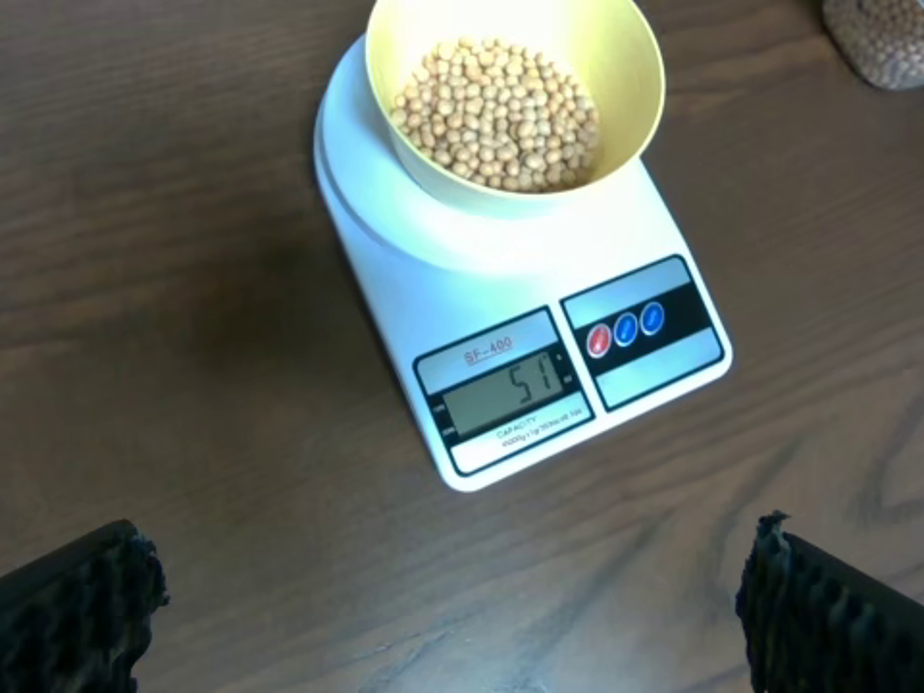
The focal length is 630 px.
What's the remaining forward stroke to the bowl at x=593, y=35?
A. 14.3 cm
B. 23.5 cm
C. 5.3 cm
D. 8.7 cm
B

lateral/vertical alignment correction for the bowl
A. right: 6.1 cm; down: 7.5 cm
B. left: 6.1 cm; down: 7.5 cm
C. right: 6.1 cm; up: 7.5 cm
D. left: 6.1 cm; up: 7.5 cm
C

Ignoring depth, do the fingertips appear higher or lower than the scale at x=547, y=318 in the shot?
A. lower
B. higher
A

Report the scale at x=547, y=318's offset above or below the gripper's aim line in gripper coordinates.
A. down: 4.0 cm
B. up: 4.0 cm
A

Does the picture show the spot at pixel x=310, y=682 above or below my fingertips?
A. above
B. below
B

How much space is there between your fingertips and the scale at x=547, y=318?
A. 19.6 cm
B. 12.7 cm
A

